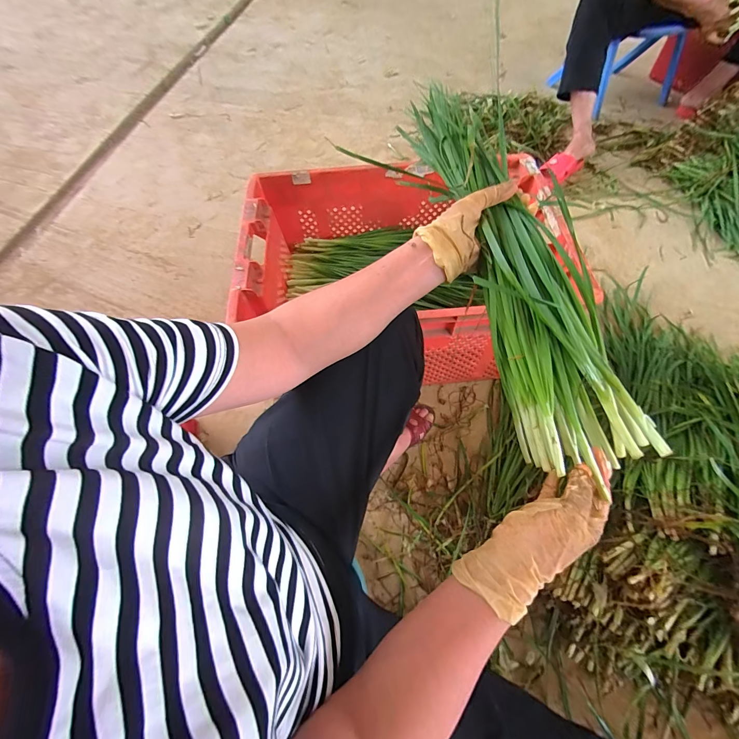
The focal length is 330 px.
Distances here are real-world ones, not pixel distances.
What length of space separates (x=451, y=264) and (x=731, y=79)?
1692 mm

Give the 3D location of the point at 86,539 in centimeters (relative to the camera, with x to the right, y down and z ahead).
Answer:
(-14.4, 8.7, 17.0)

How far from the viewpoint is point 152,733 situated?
153 mm

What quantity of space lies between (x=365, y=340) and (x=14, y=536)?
0.285m

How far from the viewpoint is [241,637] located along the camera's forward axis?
0.204 metres

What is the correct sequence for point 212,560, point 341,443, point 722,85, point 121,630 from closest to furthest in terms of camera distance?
point 121,630
point 212,560
point 341,443
point 722,85

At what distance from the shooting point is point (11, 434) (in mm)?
163

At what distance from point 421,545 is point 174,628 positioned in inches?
21.42

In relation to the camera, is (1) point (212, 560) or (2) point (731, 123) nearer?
(1) point (212, 560)

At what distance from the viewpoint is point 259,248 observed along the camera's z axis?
0.635m

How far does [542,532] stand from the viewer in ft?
0.967

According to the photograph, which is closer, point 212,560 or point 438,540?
point 212,560

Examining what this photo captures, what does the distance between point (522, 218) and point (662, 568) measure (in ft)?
1.704

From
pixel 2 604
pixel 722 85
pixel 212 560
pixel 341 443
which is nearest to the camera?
pixel 2 604

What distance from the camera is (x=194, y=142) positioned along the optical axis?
1348 millimetres

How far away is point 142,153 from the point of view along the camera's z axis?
127.0 cm

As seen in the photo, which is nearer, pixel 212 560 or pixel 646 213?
pixel 212 560

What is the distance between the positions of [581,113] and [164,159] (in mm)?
1468

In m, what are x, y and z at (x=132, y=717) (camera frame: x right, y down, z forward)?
(-0.108, 0.159, 0.152)

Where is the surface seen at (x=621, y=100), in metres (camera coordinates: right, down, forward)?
(1.004, -1.070, 1.329)

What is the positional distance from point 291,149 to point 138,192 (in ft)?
1.907

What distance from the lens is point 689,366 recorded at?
2.496 feet

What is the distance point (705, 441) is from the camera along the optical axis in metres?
0.585
